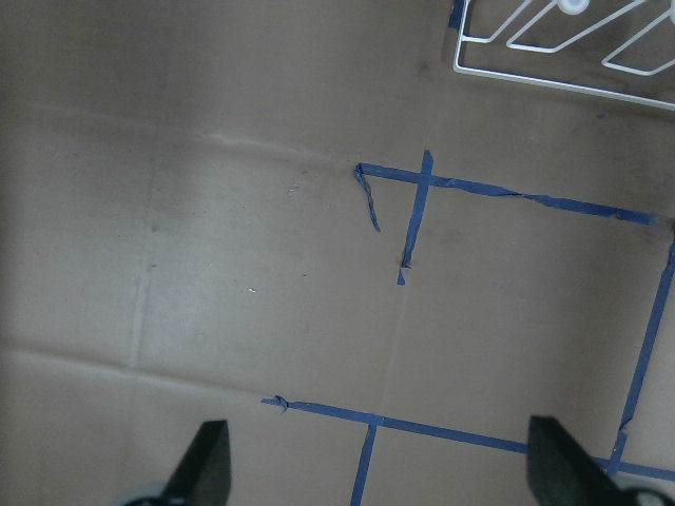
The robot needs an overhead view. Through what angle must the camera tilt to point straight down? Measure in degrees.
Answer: 8
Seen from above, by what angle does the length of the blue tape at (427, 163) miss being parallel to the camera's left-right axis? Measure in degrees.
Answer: 79
